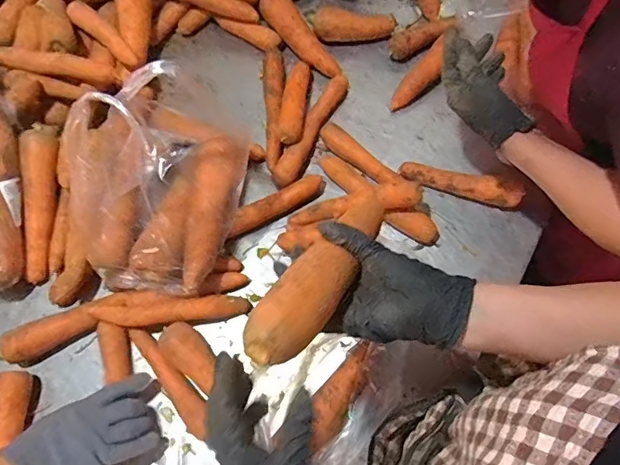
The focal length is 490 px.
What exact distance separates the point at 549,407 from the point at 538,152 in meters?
0.354

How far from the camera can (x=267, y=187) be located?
2.466 ft

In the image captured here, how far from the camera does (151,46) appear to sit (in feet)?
2.678

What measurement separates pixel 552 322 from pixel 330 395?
0.302 metres

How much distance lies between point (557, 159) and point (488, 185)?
0.147 m

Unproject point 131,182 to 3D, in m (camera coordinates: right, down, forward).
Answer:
(-0.205, -0.058, 0.597)

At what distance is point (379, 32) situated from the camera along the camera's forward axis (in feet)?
2.629

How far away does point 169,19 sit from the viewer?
82.3cm

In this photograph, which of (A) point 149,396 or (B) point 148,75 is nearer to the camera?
(B) point 148,75

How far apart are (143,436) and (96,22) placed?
0.587 metres

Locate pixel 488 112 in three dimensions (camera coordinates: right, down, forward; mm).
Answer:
(208, -139, 558)

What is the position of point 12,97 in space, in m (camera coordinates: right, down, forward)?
(-0.399, -0.182, 0.713)

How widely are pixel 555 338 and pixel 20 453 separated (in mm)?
535

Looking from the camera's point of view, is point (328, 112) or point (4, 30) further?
point (4, 30)

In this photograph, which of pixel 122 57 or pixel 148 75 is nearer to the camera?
pixel 148 75

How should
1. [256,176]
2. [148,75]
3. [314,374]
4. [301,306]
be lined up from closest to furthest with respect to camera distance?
[301,306], [148,75], [314,374], [256,176]

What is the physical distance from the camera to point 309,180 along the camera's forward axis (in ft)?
2.305

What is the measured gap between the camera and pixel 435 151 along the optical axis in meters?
0.745

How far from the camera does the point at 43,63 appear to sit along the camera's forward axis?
75.0 cm

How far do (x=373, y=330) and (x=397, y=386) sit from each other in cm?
20.5

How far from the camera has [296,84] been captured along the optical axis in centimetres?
75.4

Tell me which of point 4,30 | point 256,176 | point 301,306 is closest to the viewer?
point 301,306

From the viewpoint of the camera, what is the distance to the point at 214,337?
659 millimetres
